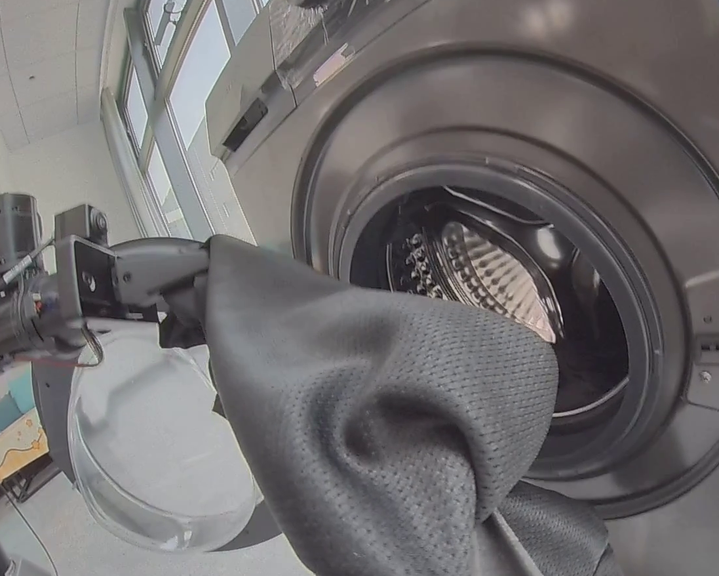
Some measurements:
**Question:** How far is the spot at pixel (664,214) from where the picture was taken in inches?
**Answer:** 5 inches.

**Question:** the depth at the spot at pixel (607,88) in inches?
**Answer:** 5 inches.

**Question:** From where this photo was taken, how far away is the spot at pixel (658,569) in inches?
**Answer:** 8 inches.

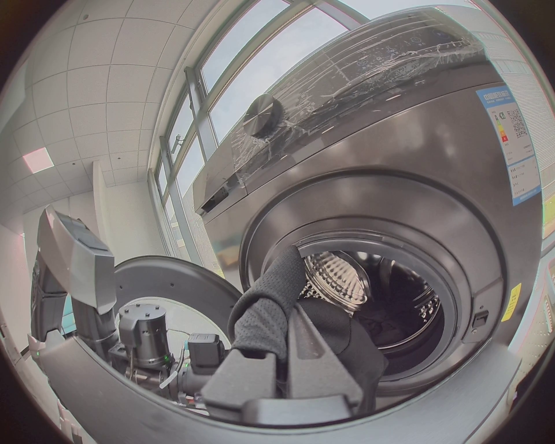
**Question:** How far is the spot at pixel (164,131) from where the picture was taken in inches?
**Answer:** 83 inches.

**Question:** the depth at the spot at pixel (352,122) in inches?
**Answer:** 5 inches.

**Question:** From where this photo was taken, how far away is the spot at pixel (364,179) in inches?
**Answer:** 5 inches.

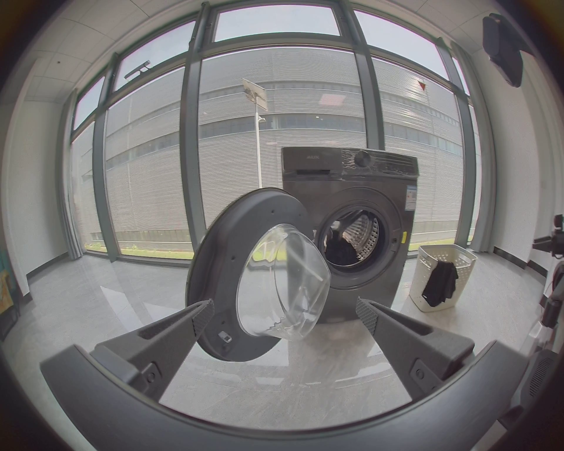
**Question:** How far is the spot at pixel (160,251) from where the picture was taken in inches?
**Answer:** 54 inches.

**Question:** the depth at the spot at pixel (380,200) in inches?
**Answer:** 21 inches.

**Question:** From where this photo was taken, how far away is the spot at pixel (155,293) in inches?
**Answer:** 36 inches.

